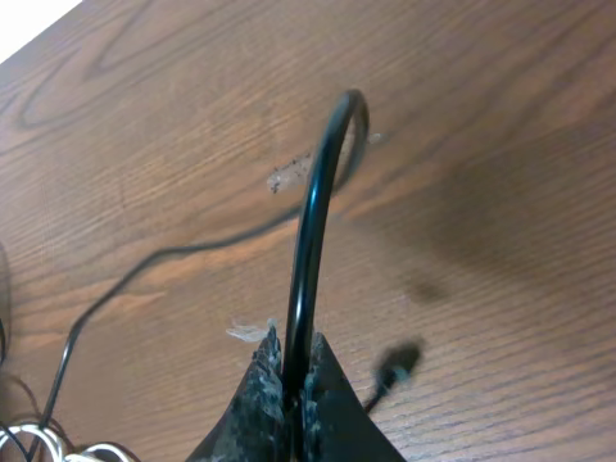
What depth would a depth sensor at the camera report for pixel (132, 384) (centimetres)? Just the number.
29
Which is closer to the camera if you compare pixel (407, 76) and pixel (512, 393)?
pixel (512, 393)
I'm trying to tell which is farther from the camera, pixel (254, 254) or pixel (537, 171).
pixel (254, 254)
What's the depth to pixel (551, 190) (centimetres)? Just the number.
22
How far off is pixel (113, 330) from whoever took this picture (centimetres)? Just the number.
30
